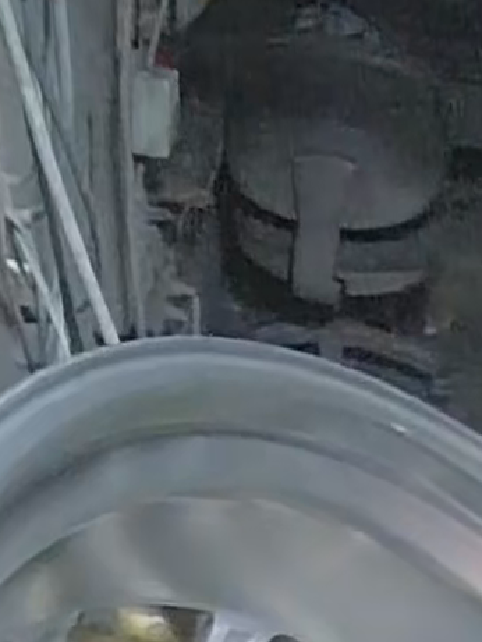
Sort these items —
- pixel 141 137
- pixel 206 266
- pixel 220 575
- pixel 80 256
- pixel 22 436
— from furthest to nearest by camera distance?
1. pixel 206 266
2. pixel 141 137
3. pixel 80 256
4. pixel 220 575
5. pixel 22 436

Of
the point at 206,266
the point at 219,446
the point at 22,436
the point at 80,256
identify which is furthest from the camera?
the point at 206,266

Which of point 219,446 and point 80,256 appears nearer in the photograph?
point 219,446

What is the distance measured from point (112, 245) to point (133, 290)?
9.9 cm

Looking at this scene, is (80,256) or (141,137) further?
(141,137)

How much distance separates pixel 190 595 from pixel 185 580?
0.012m

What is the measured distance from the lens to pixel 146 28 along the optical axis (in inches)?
49.59

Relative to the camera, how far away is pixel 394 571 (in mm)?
523

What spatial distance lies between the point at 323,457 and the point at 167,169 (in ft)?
2.830

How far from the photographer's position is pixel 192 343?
0.431 m

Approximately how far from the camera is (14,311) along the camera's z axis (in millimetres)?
817

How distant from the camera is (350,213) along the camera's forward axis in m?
1.725

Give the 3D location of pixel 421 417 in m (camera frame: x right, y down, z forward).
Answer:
(0.087, 0.047, 0.513)

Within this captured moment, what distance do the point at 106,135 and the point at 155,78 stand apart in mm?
84

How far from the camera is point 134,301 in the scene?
4.653 ft

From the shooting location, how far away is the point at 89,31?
1102mm

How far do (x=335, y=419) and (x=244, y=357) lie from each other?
6.7cm

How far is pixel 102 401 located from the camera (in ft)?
1.287

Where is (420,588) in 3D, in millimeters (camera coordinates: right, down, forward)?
(89, 134, 527)

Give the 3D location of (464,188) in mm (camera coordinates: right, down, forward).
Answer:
(385, -228, 1839)

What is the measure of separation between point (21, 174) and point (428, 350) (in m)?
1.476

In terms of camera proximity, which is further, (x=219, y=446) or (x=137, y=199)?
(x=137, y=199)

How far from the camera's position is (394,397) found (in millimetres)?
506
